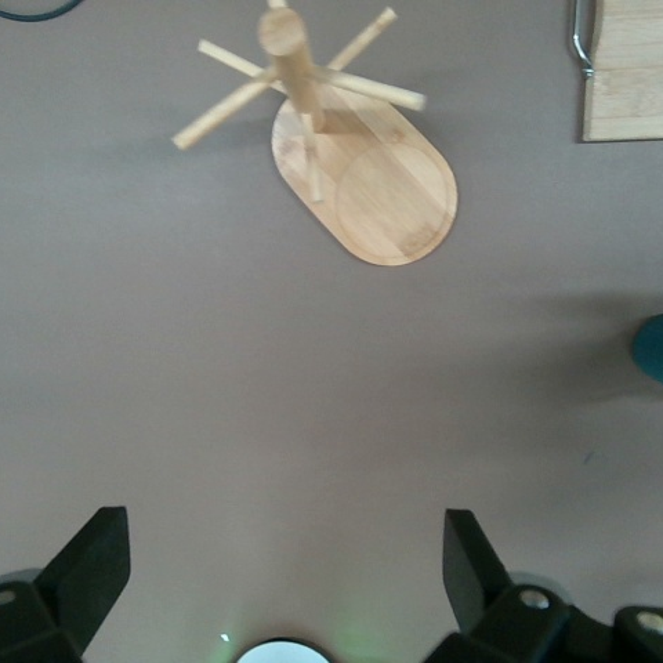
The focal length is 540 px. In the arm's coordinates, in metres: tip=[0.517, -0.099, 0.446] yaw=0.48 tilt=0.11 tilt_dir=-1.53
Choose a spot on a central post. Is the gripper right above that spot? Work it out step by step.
Central post: at (282, 37)
Going straight down, the gripper lands at: (328, 318)
Offset right in the picture ≈ -0.013 m
Offset up in the picture ≈ 0.196 m
Picture right, in the arm's axes = (cos(yaw), sin(yaw)) = (cos(0.48), sin(0.48)) = (0.887, 0.462)
Picture up, in the arm's axes = (-sin(yaw), cos(yaw)) = (-0.462, 0.887)
Move = offset right · picture right + offset up · picture up = -0.013 · (0.887, 0.462) + 0.196 · (-0.462, 0.887) = (-0.102, 0.168) m
Target = tip + move = (0.517, -0.099) + (-0.102, 0.168) = (0.415, 0.069) m
Distance to move = √((-0.102)² + 0.168²) = 0.197 m
Lined up (within 0.02 m)? 0.197 ≥ 0.02, so no
